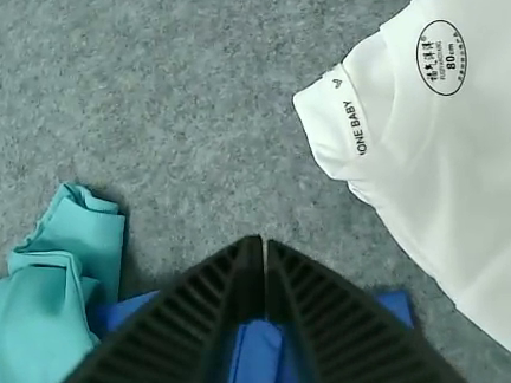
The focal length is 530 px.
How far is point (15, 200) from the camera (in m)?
0.33
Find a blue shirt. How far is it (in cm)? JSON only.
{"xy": [254, 362], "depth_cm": 23.0}
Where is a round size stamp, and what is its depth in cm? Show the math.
Pixel: (440, 57)
Edge pixels: (441, 20), (441, 95)
Size in pixels = 95 - 20 = 75 px
Physical size ≈ 3.3 cm
Distance from the camera = focal length · physical size / size in pixels = 530 · 3.3 / 75 = 23.3 cm
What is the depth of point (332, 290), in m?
0.11
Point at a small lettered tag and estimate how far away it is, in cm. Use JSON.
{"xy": [355, 119], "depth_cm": 22.6}
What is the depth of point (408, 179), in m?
0.22
